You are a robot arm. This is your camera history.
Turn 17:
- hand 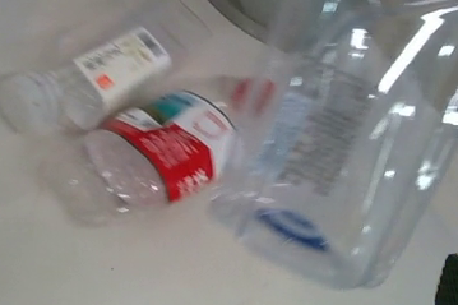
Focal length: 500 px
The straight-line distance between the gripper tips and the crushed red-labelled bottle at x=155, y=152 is 235 mm.
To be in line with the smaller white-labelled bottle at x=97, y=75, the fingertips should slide 62 mm to the left.
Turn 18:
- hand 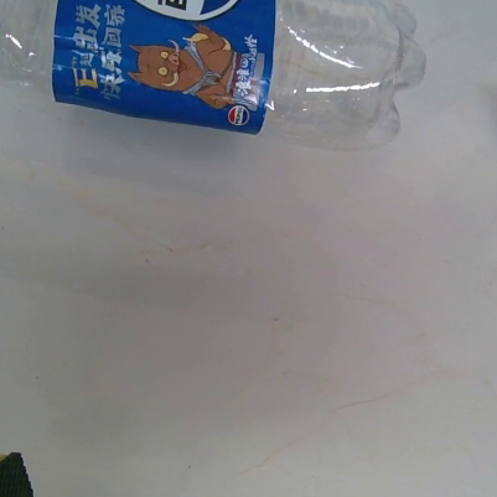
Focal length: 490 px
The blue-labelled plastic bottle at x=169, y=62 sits 145 mm from the gripper's fingertips.
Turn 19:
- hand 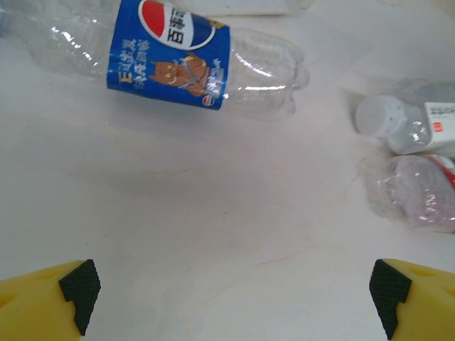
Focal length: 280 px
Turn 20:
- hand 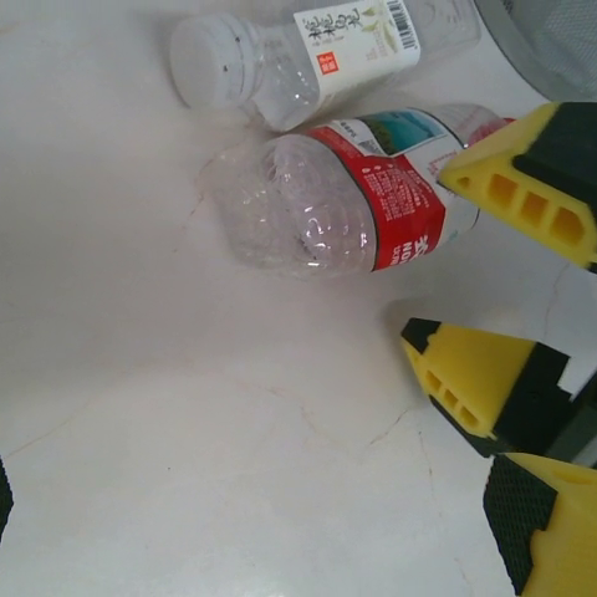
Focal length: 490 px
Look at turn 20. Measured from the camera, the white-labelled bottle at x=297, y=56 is 218 mm away.
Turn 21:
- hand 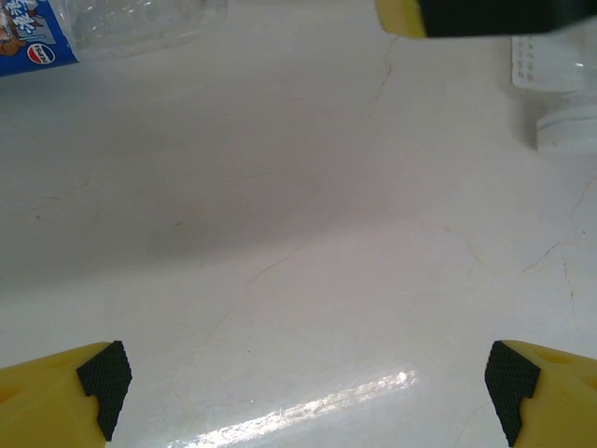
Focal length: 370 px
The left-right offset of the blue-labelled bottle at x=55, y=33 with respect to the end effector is 86 mm to the left.
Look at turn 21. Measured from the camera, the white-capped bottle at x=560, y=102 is 244 mm away.
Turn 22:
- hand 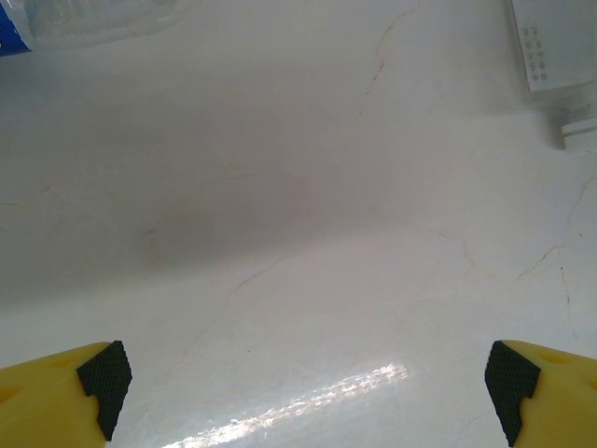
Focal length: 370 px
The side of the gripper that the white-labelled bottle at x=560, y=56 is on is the right.
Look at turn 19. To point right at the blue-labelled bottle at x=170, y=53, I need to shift 39 mm to the left and 62 mm up.
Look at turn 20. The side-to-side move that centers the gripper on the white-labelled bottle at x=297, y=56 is 25 mm to the right.
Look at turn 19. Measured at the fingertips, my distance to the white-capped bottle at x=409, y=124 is 248 mm.
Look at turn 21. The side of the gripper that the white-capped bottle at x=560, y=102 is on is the right.
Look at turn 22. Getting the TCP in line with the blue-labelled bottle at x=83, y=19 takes 91 mm to the left and 83 mm up.
